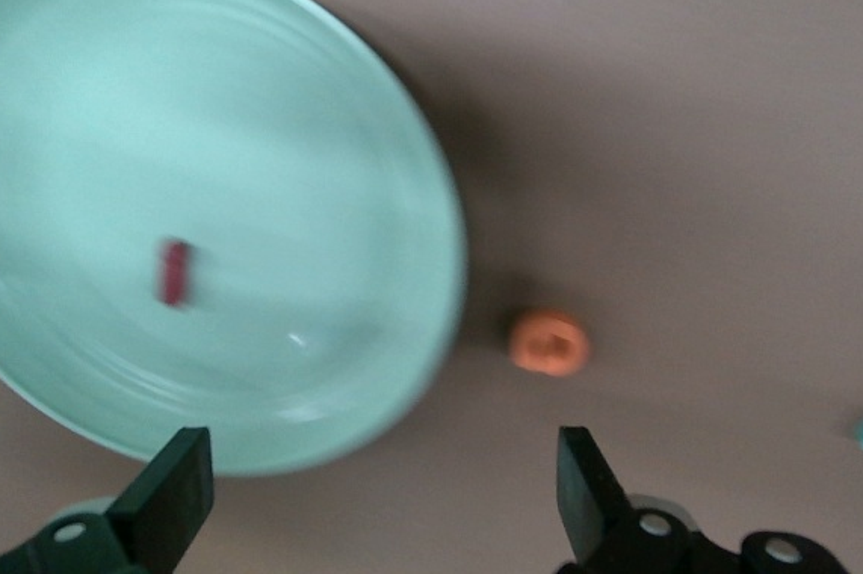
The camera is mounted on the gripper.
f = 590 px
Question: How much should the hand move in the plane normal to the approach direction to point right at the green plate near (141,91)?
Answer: left: 8.9 cm, then up: 10.3 cm

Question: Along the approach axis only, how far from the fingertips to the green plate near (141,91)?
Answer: 5.0 cm

